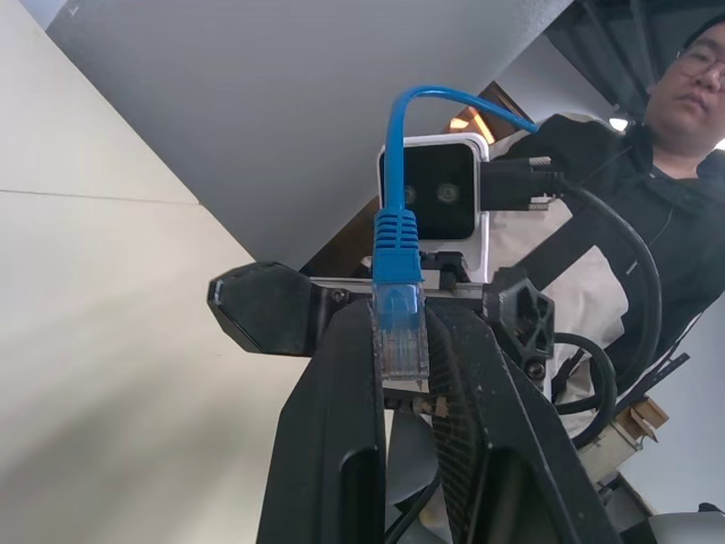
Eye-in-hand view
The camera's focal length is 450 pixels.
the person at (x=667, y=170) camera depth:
82.5 cm.
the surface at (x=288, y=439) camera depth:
6.2 cm.
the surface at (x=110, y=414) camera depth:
25.9 cm.
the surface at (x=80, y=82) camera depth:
57.6 cm.
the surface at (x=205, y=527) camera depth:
25.4 cm.
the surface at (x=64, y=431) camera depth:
22.9 cm.
